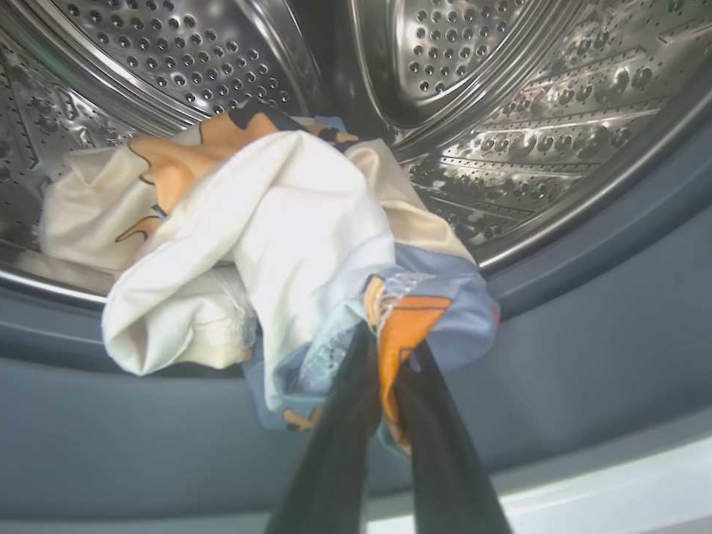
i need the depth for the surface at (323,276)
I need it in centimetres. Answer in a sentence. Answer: From the viewpoint of this photo, the surface at (323,276) is 11.0 centimetres away.
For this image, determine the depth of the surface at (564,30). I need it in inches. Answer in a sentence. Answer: The surface at (564,30) is at a depth of 11.5 inches.
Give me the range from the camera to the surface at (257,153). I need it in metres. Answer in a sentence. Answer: The distance between the lens and the surface at (257,153) is 0.126 metres.
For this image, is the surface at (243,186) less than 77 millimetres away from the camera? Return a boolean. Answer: false
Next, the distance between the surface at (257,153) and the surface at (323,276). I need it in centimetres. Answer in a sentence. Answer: Measured in 3D, the distance from the surface at (257,153) to the surface at (323,276) is 4.8 centimetres.
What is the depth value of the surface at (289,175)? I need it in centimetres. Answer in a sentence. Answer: The surface at (289,175) sits 12.7 centimetres from the camera.
